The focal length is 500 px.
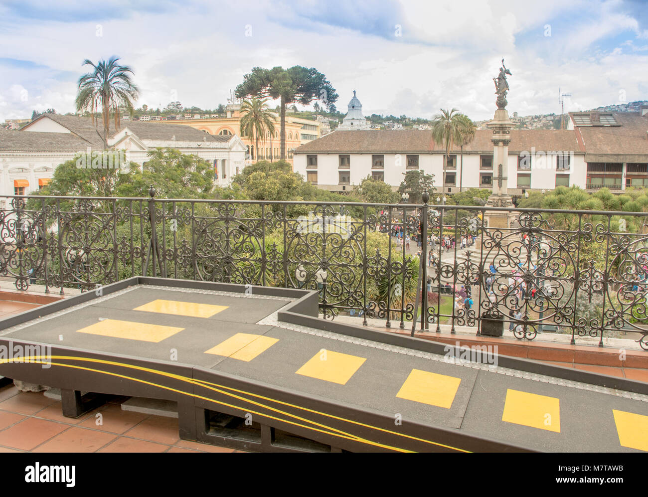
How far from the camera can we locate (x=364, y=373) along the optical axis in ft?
10.4

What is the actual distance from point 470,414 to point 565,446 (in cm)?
48

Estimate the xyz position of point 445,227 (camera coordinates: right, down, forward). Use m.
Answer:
(1.27, -0.22, 5.19)

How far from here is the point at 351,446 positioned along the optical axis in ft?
8.54

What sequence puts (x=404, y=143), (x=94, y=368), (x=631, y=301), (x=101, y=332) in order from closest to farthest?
(x=94, y=368)
(x=101, y=332)
(x=631, y=301)
(x=404, y=143)

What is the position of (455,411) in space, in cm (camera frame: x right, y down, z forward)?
(73, 90, 276)

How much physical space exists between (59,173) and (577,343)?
72.6 feet

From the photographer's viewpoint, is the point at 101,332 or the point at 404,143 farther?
the point at 404,143

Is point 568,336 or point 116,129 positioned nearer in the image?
point 568,336

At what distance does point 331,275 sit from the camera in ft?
17.0

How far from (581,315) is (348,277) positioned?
5.14 meters

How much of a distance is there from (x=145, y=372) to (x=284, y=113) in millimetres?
51379

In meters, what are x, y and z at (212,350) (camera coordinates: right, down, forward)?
(-0.75, 0.69, 3.35)

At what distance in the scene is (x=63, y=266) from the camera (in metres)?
5.91

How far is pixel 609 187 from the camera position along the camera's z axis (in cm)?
4781

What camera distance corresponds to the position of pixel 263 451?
9.28ft

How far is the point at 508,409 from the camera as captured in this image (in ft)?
9.35

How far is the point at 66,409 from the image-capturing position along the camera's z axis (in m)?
3.24

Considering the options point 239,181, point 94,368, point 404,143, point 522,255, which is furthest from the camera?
point 404,143

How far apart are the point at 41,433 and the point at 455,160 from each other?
52.6 m

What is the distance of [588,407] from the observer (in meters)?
2.95

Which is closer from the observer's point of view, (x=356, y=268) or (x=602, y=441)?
(x=602, y=441)

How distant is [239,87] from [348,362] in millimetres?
51584
